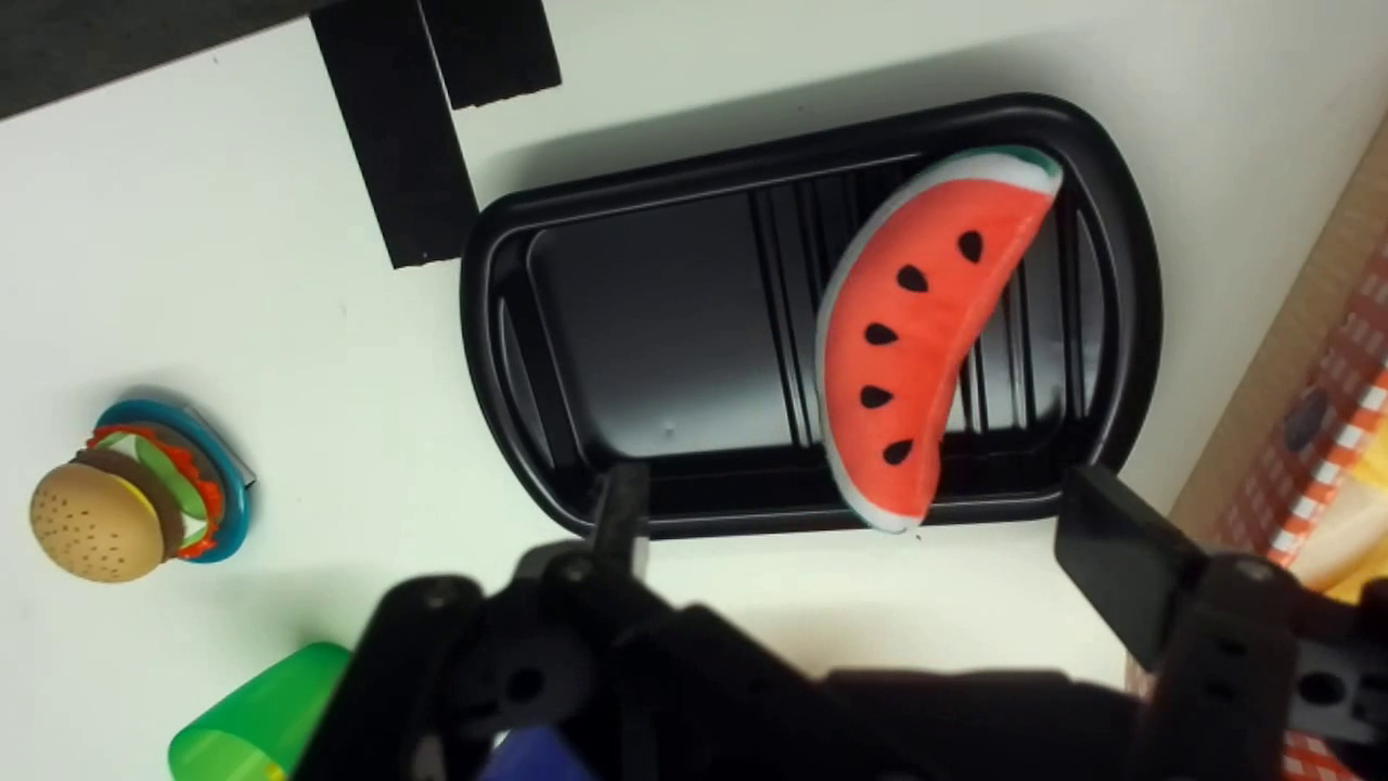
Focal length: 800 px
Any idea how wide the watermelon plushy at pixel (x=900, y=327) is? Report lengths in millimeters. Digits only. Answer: 53
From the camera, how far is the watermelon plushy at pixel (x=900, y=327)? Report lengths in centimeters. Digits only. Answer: 25.9
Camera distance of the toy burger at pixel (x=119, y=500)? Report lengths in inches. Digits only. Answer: 15.0
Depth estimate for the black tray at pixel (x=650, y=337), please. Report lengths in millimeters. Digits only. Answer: 338
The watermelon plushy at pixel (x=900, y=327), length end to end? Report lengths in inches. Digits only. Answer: 5.0
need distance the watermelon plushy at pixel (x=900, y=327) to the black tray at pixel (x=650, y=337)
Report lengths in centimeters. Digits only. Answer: 11.7
